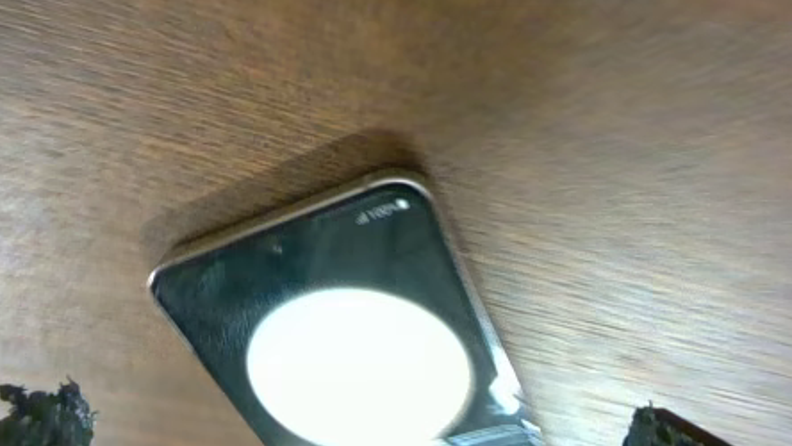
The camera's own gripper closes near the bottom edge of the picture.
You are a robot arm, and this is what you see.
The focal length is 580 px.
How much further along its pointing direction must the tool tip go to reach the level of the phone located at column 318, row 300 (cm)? 3.8 centimeters.
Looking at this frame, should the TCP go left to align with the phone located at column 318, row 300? Yes.
